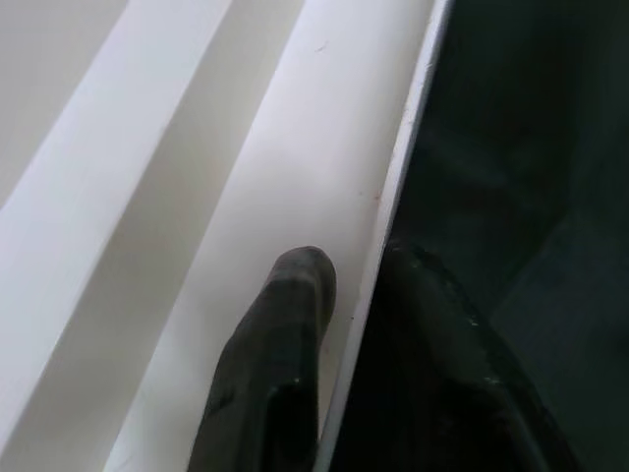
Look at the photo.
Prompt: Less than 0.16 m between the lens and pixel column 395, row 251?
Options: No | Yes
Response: Yes

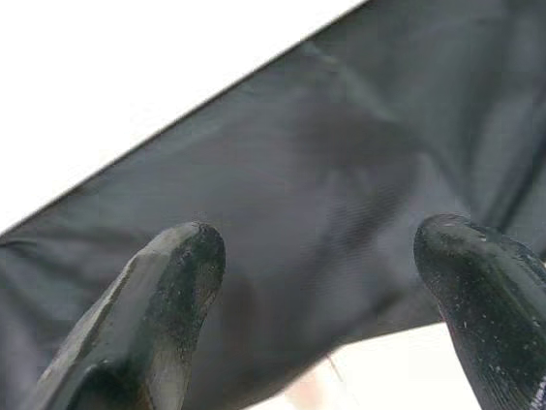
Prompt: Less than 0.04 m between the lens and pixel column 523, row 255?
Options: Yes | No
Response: No

